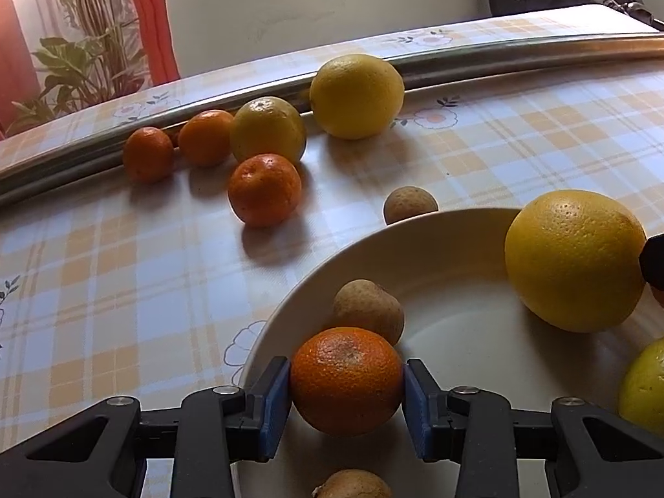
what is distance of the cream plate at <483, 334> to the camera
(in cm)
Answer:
~19.4 centimetres.
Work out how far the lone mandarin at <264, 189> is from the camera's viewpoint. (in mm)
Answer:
~240 millimetres.
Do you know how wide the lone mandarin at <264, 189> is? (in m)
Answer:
~0.039 metres.
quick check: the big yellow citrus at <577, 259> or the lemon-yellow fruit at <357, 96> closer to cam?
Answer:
The big yellow citrus.
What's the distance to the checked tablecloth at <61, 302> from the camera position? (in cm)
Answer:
~23.1 centimetres.
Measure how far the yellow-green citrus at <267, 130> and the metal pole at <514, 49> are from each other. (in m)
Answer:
~0.227 metres.
